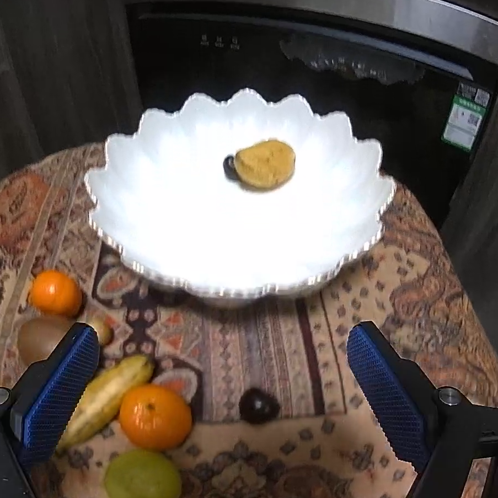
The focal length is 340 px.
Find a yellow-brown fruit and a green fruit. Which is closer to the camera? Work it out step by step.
Yellow-brown fruit: pixel (266, 164), depth ~ 34.1 cm
Green fruit: pixel (142, 482), depth ~ 15.1 cm
Comparison: 15.1 < 34.1
Closer: green fruit
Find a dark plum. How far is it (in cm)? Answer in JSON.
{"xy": [258, 406], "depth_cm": 20.2}
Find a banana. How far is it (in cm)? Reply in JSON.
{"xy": [106, 399], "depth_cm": 20.5}
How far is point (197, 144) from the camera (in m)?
0.40
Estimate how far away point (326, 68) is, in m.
0.40
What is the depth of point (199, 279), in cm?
29.0
